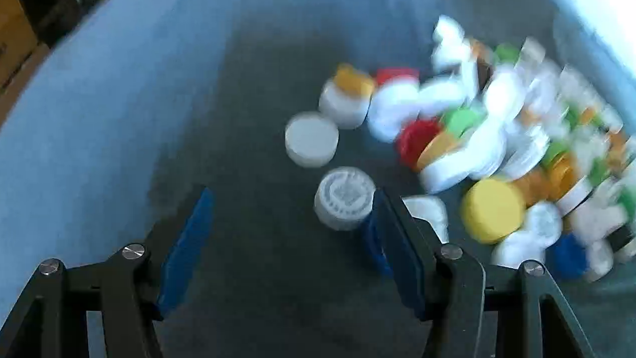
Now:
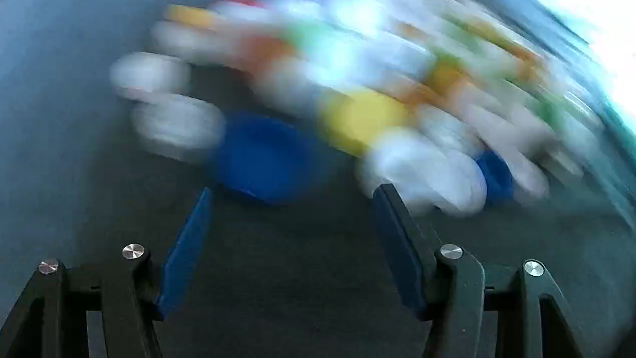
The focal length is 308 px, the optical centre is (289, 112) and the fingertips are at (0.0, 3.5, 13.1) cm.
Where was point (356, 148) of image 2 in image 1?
[490, 240]
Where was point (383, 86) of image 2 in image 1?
[512, 178]
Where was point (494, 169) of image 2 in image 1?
[574, 254]
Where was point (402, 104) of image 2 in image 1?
[524, 194]
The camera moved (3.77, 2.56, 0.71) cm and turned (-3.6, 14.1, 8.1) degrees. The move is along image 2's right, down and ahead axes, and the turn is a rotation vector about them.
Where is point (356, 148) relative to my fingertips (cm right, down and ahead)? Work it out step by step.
In image 1: (490, 240)
Lens distortion: too large to triangulate
Estimated depth ≈ 13.9 cm
Right of the camera = (x - centre x) * depth / focal length = (356 - 289) * 13.9 / 308 = 3.0 cm
Down from the camera = (y - centre y) * depth / focal length = (148 - 112) * 13.9 / 308 = 1.6 cm
From the fingertips = (right, down, depth) - fingertips = (3.0, 1.6, 13.9) - (0.0, 3.5, 13.1) = (3.0, -1.9, 0.8) cm
Between the fingers? maybe
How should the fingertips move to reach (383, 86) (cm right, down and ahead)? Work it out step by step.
In image 1: (512, 178)
Lens distortion: too large to triangulate
Estimated depth ≈ 15.8 cm
Right of the camera ≈ 5.0 cm
Down from the camera ≈ -1.4 cm
From the fingertips = (right, down, depth) - fingertips = (5.0, -1.4, 15.8) - (0.0, 3.5, 13.1) = (5.0, -4.9, 2.7) cm
Between the fingers? no
